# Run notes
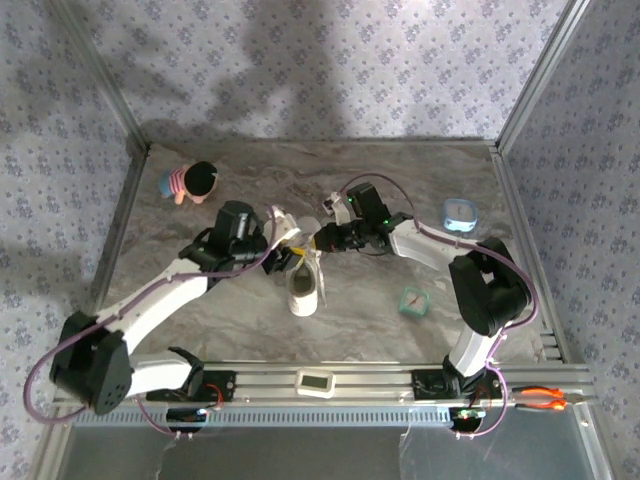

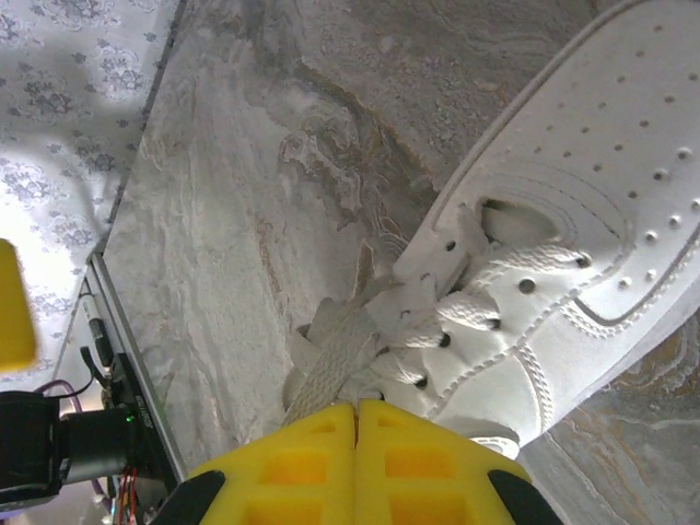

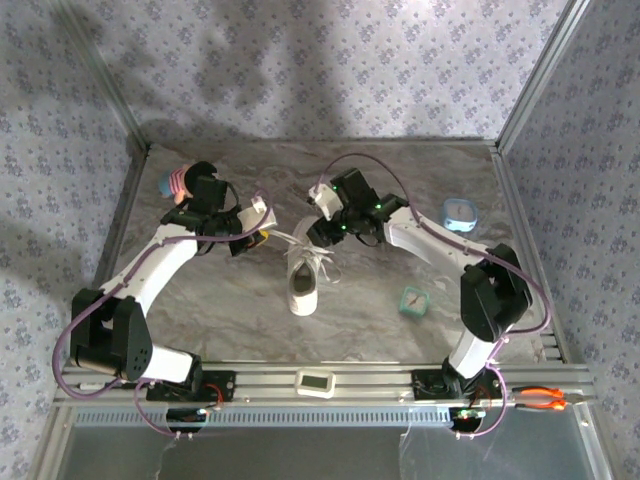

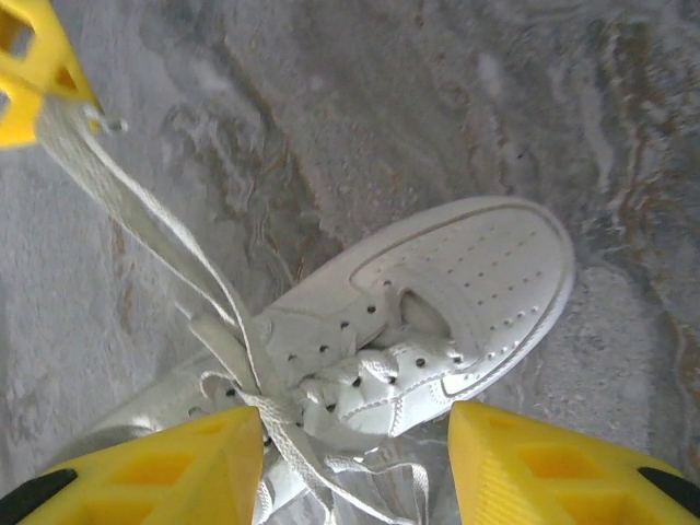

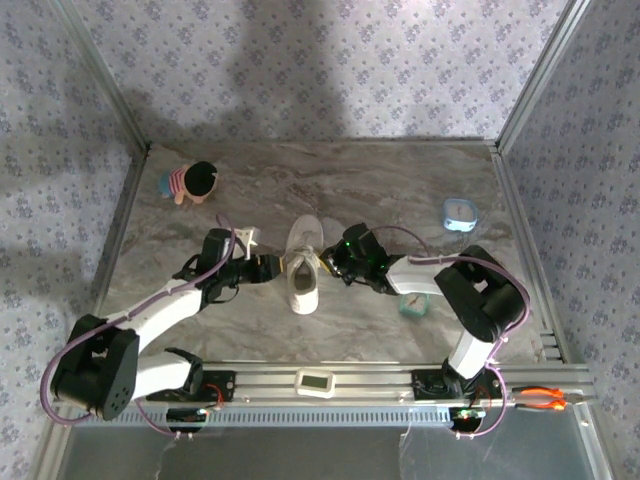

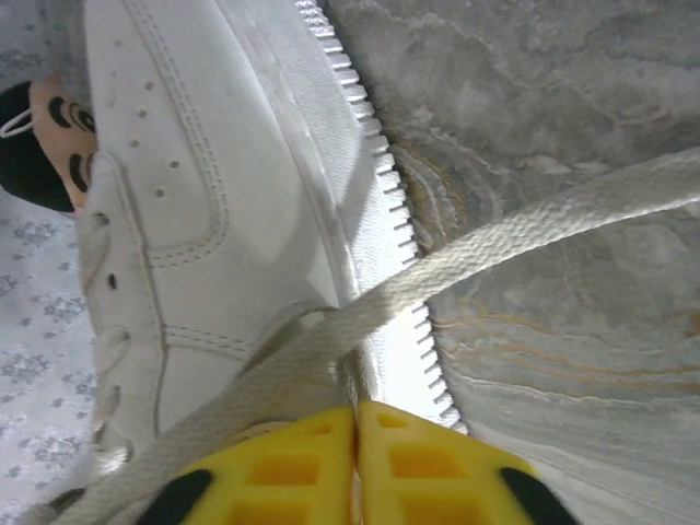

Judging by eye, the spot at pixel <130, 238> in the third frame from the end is 0.287 metres from the camera.
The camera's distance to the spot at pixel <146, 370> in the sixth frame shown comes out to 0.095 metres.
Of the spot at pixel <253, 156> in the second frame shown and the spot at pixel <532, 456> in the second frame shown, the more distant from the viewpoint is the spot at pixel <253, 156> in the second frame shown.
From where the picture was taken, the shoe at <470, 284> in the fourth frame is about 0.178 metres away.
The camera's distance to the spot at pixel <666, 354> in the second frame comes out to 0.146 metres.
